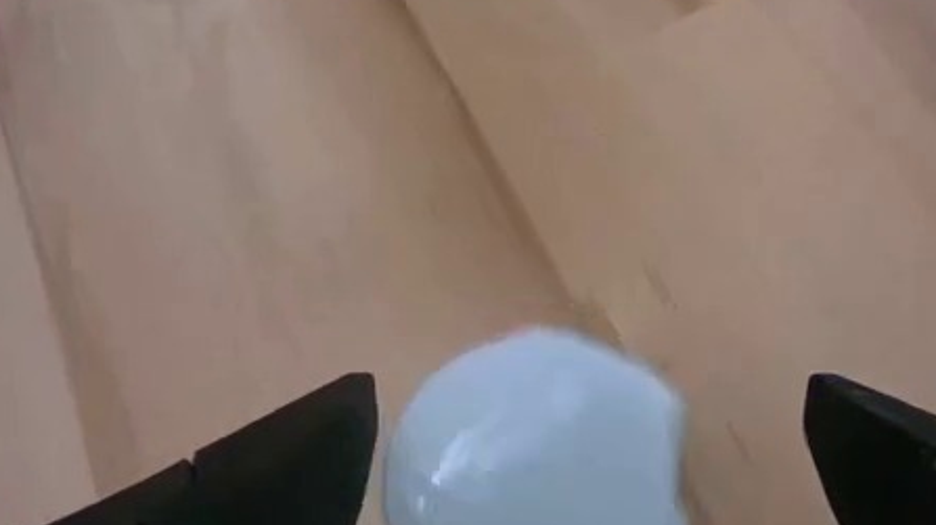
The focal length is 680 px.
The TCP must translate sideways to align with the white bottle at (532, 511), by 1.1 centimeters left.
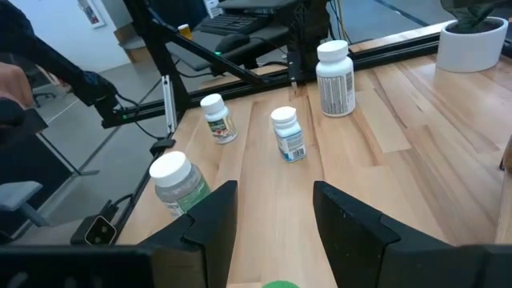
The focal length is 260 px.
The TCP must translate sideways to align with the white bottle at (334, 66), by 12.7 centimeters right.
